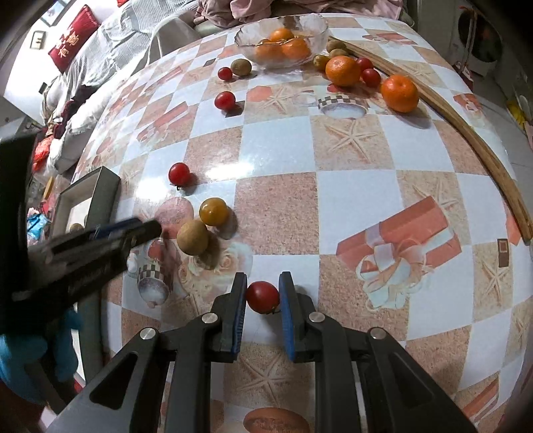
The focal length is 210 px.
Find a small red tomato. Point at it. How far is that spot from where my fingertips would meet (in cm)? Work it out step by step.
Where the fingertips would meet: pixel (263, 283), depth ≈ 12.9 cm
Small red tomato: pixel (263, 296), depth ≈ 11.3 cm
Forward = object depth - fingertip depth = 11.3 - 12.9 = -1.6 cm
Right of the fingertips ≈ 0.0 cm
Down from the fingertips ≈ 0.3 cm
Straight-line distance = √(forward² + right² + down²) = √((-1.6)² + 0.0² + 0.3²) = 1.6 cm
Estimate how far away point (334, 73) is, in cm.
15.2
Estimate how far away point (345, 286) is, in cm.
12.3
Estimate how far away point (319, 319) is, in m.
0.07
